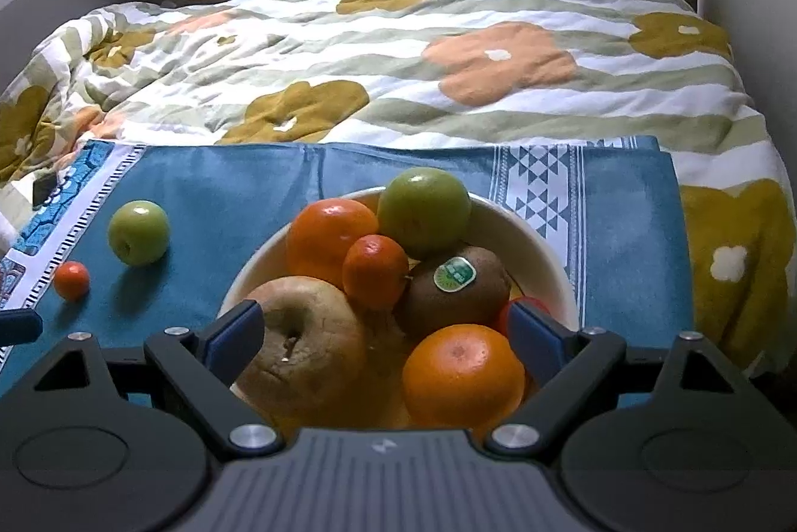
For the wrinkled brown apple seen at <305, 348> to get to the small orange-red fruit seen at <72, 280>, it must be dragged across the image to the left.
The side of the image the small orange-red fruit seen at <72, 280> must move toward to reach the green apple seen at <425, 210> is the right.
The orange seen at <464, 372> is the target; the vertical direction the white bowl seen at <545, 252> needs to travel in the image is down.
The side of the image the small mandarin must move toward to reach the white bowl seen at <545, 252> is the right.
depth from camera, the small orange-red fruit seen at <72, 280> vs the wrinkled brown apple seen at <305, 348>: farther
